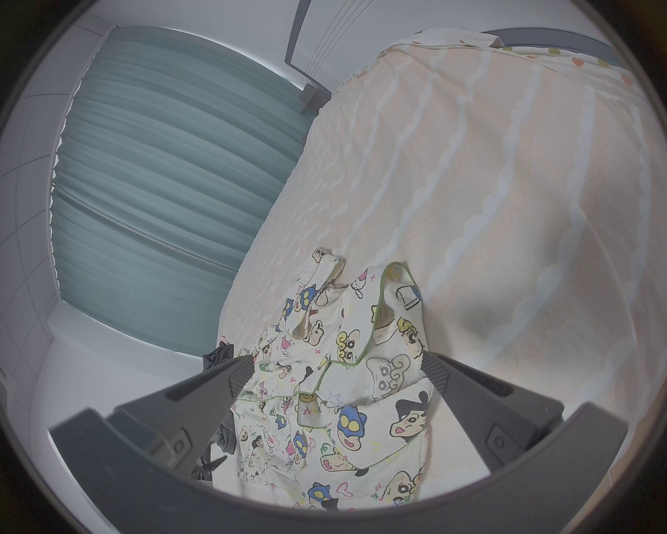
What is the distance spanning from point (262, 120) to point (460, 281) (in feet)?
5.389

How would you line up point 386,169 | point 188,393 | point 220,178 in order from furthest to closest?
1. point 220,178
2. point 386,169
3. point 188,393

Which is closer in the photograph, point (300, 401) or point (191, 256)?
point (300, 401)

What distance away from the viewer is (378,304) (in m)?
0.174

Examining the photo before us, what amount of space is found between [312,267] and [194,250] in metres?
1.667

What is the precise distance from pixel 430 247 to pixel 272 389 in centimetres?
36.1

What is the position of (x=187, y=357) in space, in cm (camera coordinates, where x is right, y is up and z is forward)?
(-206.9, -128.0, 193.4)

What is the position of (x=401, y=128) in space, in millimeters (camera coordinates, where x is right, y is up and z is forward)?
(102, 208, 219)

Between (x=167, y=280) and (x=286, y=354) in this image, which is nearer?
(x=286, y=354)

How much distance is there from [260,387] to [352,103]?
0.659 m

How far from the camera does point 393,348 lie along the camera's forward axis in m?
0.151

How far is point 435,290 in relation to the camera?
6.09 inches

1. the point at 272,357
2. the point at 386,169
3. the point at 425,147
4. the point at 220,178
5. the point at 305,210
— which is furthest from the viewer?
the point at 220,178

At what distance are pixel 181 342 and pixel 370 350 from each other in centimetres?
280.3

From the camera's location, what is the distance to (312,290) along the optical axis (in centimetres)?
27.6

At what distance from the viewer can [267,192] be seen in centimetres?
142.1

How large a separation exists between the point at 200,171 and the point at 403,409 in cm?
174.0

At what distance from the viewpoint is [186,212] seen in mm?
1232

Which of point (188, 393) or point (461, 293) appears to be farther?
point (461, 293)

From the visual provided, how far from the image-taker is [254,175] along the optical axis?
1309mm

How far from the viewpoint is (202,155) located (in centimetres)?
106.8

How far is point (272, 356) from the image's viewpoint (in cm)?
34.2

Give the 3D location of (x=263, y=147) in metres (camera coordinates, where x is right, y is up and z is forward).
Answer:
(-0.558, 0.955, 1.220)
